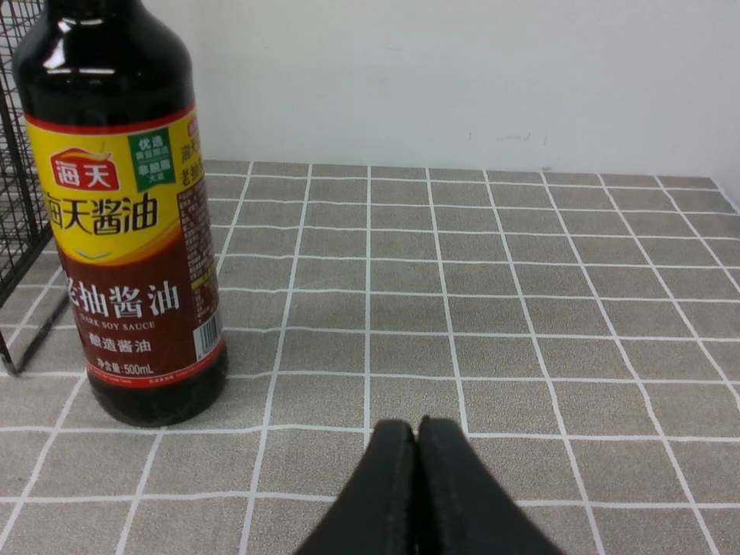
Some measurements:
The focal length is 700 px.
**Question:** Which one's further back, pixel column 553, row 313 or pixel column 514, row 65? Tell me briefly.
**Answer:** It's pixel column 514, row 65.

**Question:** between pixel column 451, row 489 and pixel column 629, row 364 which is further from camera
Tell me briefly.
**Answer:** That's pixel column 629, row 364.

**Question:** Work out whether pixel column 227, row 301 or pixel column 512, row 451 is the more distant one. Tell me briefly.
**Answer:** It would be pixel column 227, row 301.

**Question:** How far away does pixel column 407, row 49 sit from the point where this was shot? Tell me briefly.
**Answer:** Depth: 54.9 centimetres.

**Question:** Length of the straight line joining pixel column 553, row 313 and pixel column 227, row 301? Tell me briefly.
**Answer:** Approximately 20.6 centimetres.

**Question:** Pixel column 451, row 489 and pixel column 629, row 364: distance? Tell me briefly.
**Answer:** Around 34.1 centimetres.

